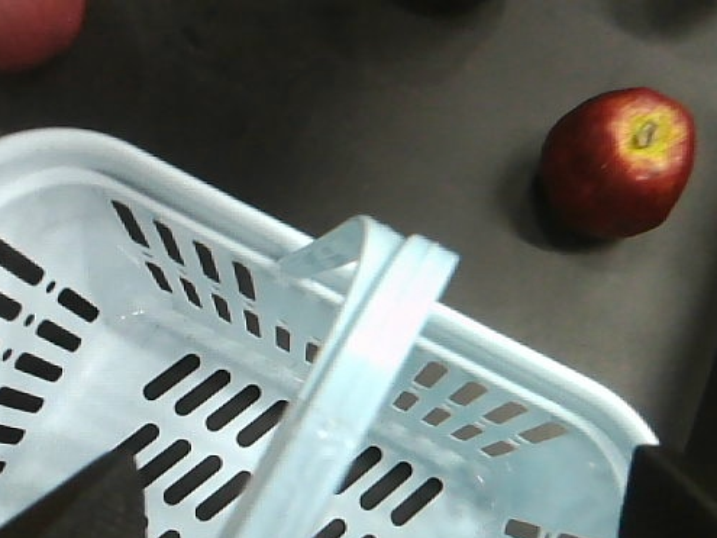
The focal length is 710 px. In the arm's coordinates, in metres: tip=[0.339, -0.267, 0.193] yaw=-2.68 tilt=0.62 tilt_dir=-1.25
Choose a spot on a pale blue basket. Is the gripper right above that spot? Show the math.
Pale blue basket: at (71, 189)
Where the gripper would land: (321, 490)
Error right in the picture ≈ -0.097 m
Error up in the picture ≈ 0.105 m
Picture right, in the arm's axes = (cos(yaw), sin(yaw)) = (cos(-2.68), sin(-2.68)) = (-0.895, -0.445)
Picture up, in the arm's axes = (-sin(yaw), cos(yaw)) = (0.445, -0.895)
Move = error right · picture right + error up · picture up = -0.097 · (-0.895, -0.445) + 0.105 · (0.445, -0.895) = (0.134, -0.051) m
New position = tip + move = (0.339, -0.267) + (0.134, -0.051) = (0.473, -0.318) m
Distance to move = √(0.134² + (-0.051)²) = 0.143 m
Lined up (within 0.02 m)? 0.143 ≥ 0.02, so no
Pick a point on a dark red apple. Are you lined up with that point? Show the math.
Dark red apple: at (619, 160)
Where the gripper would land: (321, 490)
Error right in the picture ≈ 0.137 m
Error up in the picture ≈ 0.156 m
Picture right, in the arm's axes = (cos(yaw), sin(yaw)) = (cos(-2.68), sin(-2.68)) = (-0.895, -0.445)
Picture up, in the arm's axes = (-sin(yaw), cos(yaw)) = (0.445, -0.895)
Move = error right · picture right + error up · picture up = 0.137 · (-0.895, -0.445) + 0.156 · (0.445, -0.895) = (-0.053, -0.201) m
New position = tip + move = (0.339, -0.267) + (-0.053, -0.201) = (0.286, -0.468) m
Distance to move = √((-0.053)² + (-0.201)²) = 0.208 m
Lined up (within 0.02 m)? 0.208 ≥ 0.02, so no
